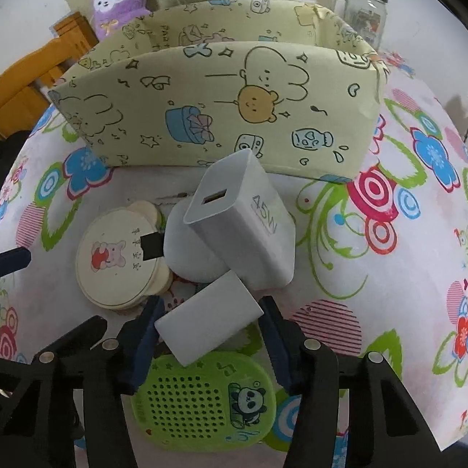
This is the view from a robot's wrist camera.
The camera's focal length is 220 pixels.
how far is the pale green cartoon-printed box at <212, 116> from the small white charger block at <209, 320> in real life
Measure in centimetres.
My estimate is 10.2 cm.

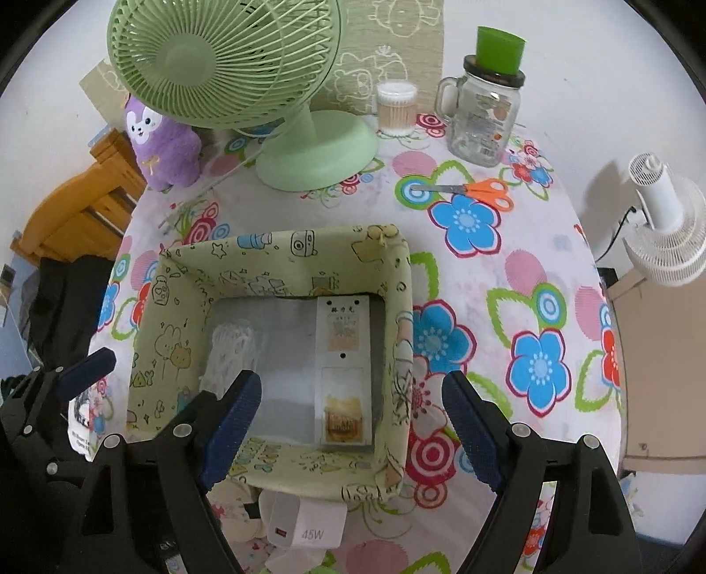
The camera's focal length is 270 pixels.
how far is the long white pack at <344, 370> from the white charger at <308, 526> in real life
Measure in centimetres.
My estimate is 12.6 cm.

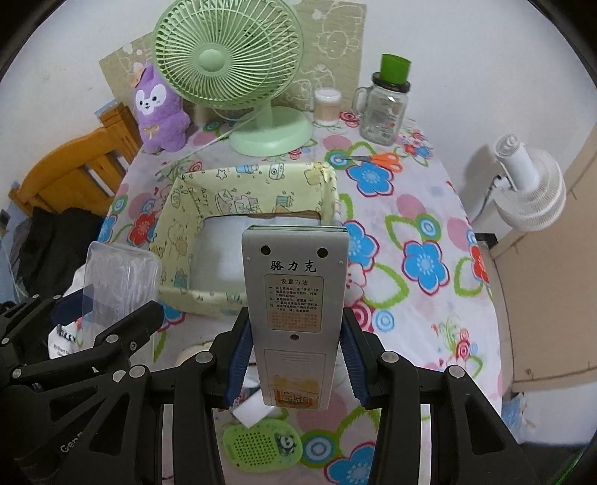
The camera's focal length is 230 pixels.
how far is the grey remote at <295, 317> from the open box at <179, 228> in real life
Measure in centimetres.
My estimate is 21.8 cm.

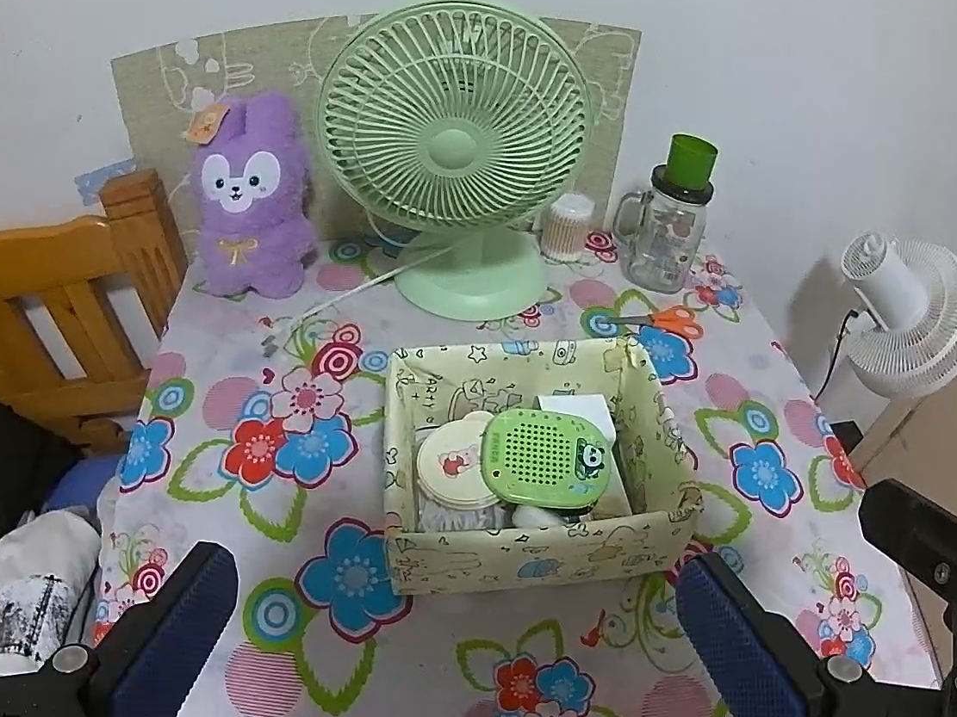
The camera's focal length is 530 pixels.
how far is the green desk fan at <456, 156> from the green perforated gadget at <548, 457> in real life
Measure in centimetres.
My estimate is 23.1 cm.

